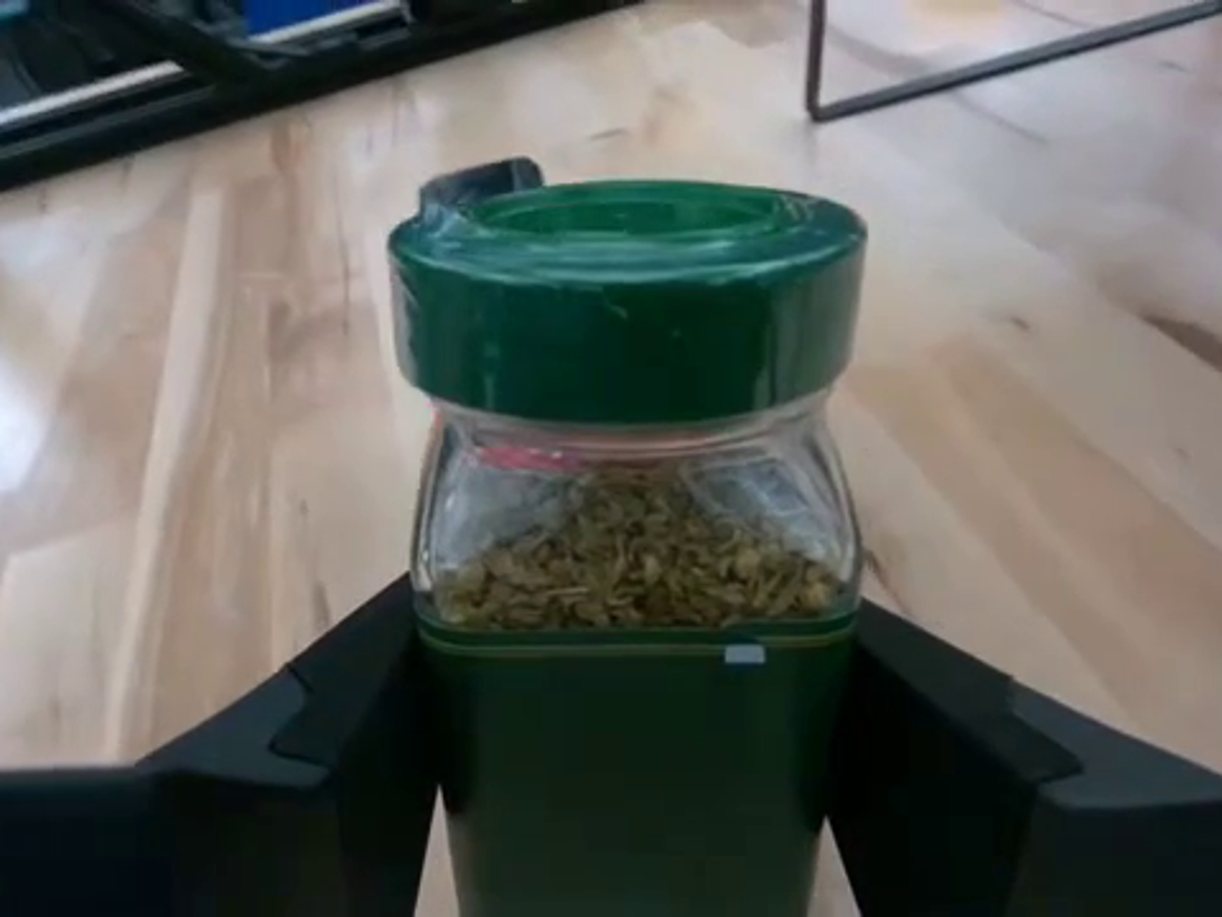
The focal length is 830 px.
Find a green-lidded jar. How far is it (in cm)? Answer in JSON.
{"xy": [625, 309], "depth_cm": 6.2}
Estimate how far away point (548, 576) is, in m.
0.073
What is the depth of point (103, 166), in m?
0.505
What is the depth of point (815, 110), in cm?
36.8
